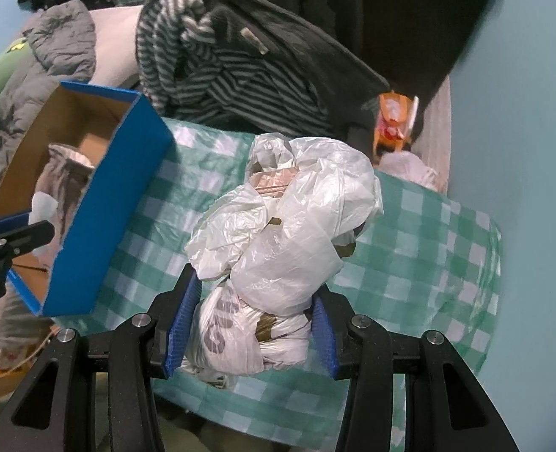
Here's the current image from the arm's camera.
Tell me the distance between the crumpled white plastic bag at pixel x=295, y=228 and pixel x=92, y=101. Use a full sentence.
The actual distance between the crumpled white plastic bag at pixel x=295, y=228 and pixel x=92, y=101 is close to 41.9 centimetres.
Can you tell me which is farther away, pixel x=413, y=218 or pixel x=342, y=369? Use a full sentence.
Of the two, pixel x=413, y=218 and pixel x=342, y=369, the farther is pixel x=413, y=218.
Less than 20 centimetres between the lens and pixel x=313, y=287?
Yes.
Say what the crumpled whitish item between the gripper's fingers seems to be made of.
Thin, translucent plastic
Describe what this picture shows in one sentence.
A black and blue gripper is at a crumpled, whitish plastic bag above a green checked cloth, with a blue-sided box on the left and dark fabric items at the top.
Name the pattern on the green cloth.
Checked, in green and white
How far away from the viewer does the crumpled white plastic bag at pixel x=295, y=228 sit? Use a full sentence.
The picture puts the crumpled white plastic bag at pixel x=295, y=228 at a depth of 8.7 centimetres.
